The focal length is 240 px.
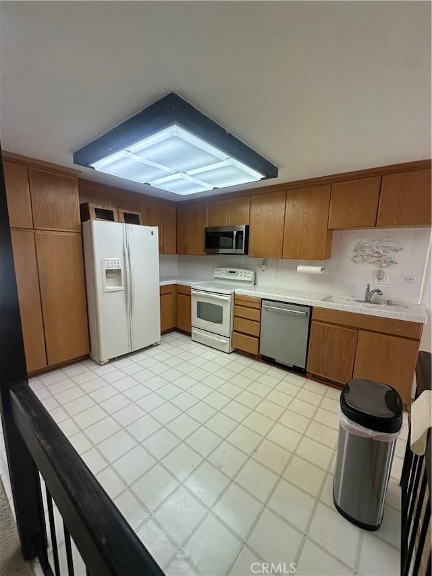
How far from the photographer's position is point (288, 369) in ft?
9.68

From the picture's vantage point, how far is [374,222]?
2.37 meters

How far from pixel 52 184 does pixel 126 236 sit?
35.7 inches

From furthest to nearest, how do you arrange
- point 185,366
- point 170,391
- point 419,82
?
point 185,366
point 170,391
point 419,82

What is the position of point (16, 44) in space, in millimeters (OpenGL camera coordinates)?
(-855, 1045, -1016)

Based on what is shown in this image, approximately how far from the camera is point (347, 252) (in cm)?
282

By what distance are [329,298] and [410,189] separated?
128cm

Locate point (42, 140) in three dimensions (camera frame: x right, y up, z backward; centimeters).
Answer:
(-142, 120, -193)

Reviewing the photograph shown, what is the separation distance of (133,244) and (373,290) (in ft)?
9.53

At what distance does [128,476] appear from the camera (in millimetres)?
1543

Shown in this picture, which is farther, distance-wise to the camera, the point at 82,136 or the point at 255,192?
the point at 255,192

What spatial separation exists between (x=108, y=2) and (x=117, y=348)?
3.00 meters

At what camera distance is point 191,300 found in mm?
3848

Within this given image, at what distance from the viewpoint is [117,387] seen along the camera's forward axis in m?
2.52

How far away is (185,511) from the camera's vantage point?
4.42 ft

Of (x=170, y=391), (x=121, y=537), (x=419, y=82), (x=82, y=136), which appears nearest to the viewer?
(x=121, y=537)

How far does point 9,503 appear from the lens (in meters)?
1.39

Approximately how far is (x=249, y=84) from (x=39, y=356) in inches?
124

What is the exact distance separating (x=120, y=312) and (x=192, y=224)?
187 cm

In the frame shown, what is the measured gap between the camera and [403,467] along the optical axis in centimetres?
154

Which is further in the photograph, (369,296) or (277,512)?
(369,296)

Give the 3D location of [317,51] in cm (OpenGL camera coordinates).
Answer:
(44, 101, -102)
